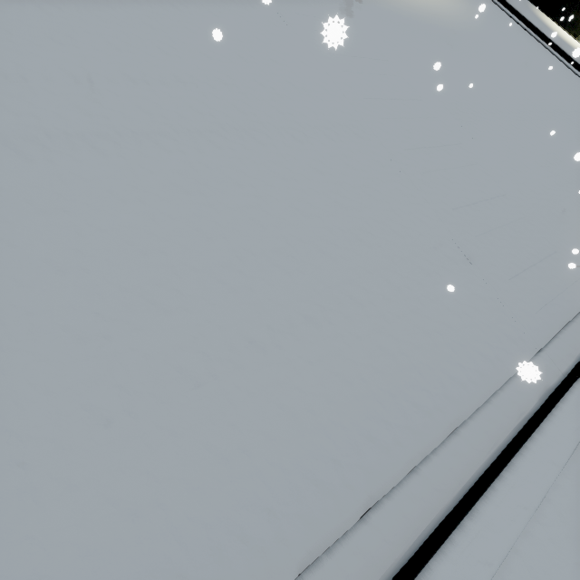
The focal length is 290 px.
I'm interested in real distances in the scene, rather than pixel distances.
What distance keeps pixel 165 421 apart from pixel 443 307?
3.35 meters

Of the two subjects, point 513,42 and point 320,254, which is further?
point 513,42

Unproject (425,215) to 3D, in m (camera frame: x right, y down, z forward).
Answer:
(2.10, -1.16, 4.48)

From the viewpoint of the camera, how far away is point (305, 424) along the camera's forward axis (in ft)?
8.22

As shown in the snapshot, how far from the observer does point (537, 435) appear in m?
2.91

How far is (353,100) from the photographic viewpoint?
544cm

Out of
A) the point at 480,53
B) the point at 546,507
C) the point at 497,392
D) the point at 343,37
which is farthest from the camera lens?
the point at 480,53

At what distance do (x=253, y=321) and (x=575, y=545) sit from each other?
11.2ft

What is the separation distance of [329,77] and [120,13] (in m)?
3.49

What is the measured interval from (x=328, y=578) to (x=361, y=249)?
3.09 m

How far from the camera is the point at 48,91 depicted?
10.5ft

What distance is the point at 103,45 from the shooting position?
12.6 feet

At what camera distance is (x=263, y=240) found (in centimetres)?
324

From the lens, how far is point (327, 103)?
5.04 meters

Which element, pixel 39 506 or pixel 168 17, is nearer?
pixel 39 506

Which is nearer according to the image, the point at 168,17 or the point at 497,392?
the point at 497,392

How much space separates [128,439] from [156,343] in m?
0.70

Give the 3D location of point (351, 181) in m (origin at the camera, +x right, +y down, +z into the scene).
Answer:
(0.90, -1.59, 4.25)

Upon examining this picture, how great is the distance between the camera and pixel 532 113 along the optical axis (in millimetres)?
8688

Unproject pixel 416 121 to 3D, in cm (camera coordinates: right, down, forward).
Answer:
(256, -341, 588)

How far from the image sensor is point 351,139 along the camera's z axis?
478 centimetres

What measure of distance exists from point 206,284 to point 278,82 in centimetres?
401

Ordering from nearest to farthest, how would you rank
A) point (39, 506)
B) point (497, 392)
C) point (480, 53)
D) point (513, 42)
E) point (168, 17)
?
point (39, 506), point (497, 392), point (168, 17), point (480, 53), point (513, 42)
